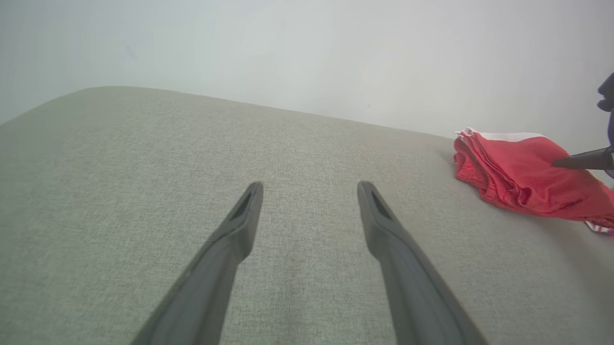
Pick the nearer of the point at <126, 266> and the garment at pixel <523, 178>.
The point at <126, 266>
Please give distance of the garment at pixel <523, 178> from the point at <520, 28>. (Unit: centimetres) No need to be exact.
52 centimetres
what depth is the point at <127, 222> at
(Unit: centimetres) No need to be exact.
18 centimetres
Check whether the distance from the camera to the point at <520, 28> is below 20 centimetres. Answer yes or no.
No
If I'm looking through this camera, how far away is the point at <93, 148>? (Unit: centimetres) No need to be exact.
24 centimetres
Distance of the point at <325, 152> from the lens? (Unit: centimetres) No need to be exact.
32 centimetres
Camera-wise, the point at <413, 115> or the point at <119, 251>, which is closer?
The point at <119, 251>
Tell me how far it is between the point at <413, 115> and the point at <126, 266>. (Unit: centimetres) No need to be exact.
72 centimetres
